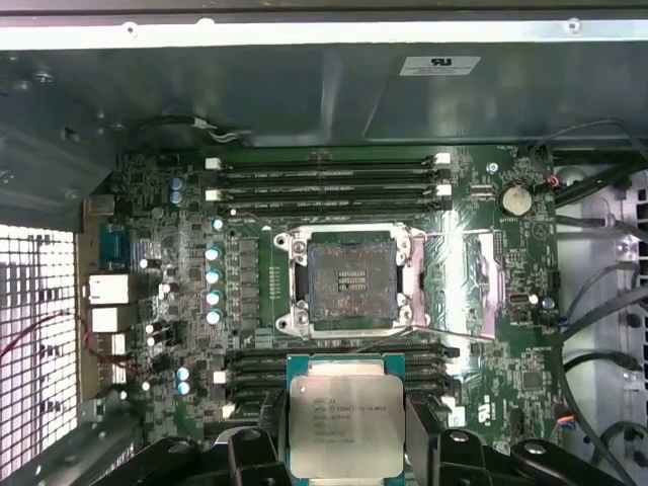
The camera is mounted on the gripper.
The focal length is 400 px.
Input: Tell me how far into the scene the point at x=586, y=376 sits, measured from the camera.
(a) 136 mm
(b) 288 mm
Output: (b)
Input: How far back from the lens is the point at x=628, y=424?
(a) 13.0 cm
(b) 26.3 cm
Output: (b)
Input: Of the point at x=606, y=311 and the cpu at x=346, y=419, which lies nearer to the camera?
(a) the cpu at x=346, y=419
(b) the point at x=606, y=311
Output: (a)
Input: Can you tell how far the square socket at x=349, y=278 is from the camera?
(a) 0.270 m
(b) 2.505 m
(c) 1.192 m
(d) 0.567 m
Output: (a)
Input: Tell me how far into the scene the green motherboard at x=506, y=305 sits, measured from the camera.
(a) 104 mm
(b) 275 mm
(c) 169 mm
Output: (b)
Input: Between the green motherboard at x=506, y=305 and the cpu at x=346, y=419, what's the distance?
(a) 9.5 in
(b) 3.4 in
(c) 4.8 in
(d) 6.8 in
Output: (d)
